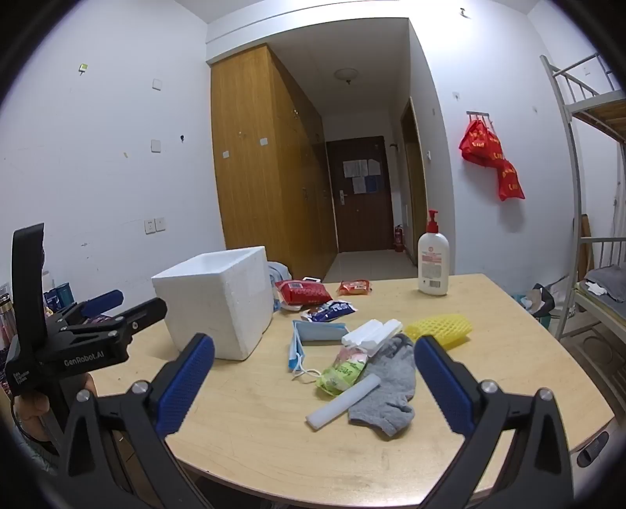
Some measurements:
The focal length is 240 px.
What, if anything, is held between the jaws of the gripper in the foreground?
Nothing
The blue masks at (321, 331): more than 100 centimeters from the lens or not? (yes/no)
no
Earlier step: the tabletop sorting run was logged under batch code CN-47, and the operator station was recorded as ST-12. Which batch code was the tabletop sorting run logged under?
The tabletop sorting run was logged under batch code CN-47.
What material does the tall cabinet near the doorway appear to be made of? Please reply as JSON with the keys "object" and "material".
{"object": "tall cabinet", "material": "wood"}
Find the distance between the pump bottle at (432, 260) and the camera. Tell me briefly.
It's 49.9 centimeters away.
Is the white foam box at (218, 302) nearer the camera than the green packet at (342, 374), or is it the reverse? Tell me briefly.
It looks like the green packet is nearer.
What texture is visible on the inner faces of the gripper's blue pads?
The blue pads have a ridged texture.
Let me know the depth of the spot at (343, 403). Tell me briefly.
It's 25.2 centimeters away.
